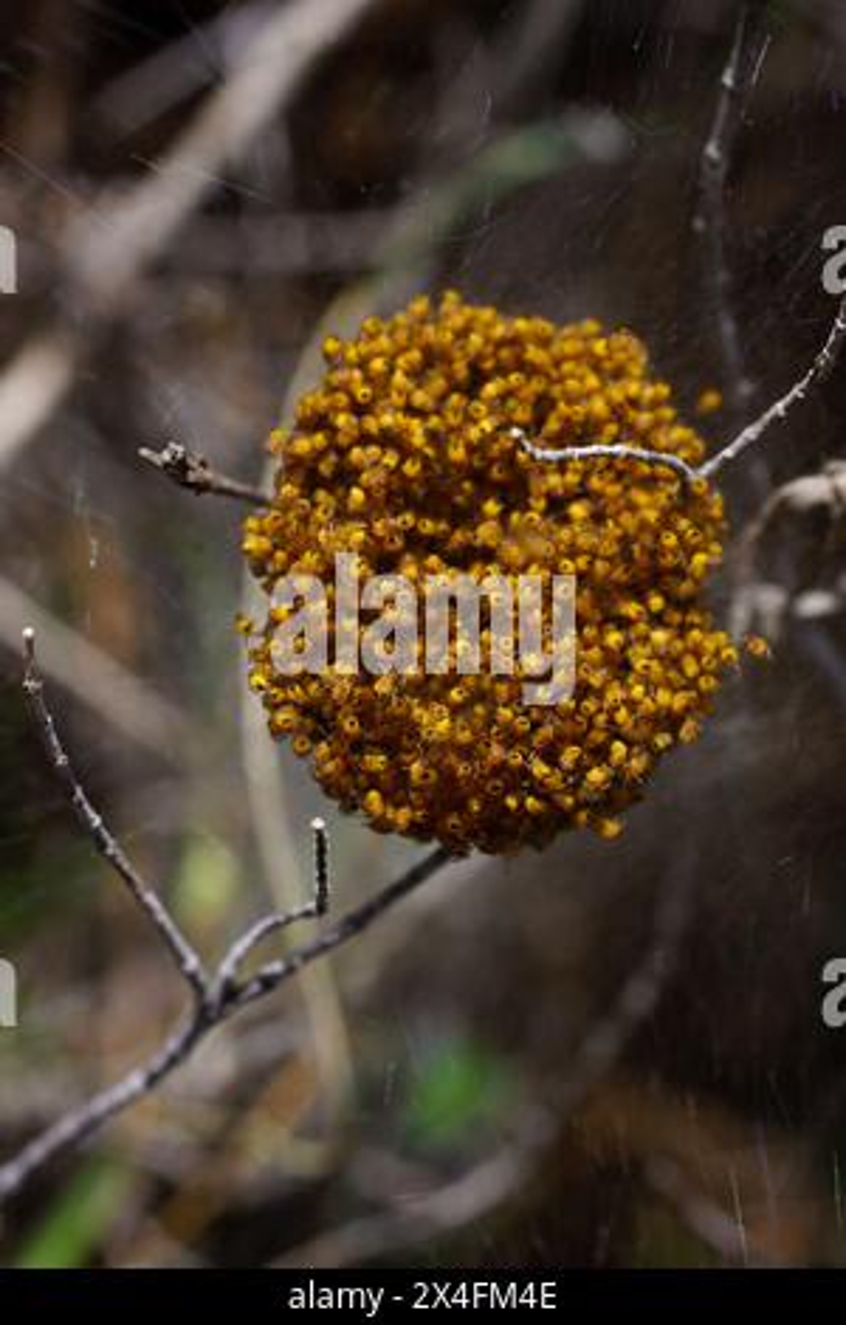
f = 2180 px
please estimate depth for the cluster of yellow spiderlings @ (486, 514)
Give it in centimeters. Roughly 11 cm
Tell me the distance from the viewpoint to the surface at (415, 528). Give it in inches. Roughly 5 in
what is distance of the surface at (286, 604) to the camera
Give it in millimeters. Roughly 114 mm
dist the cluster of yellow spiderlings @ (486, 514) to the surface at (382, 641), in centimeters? Roughly 1 cm
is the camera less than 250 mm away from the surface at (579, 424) Yep
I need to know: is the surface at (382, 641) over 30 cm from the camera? Nope
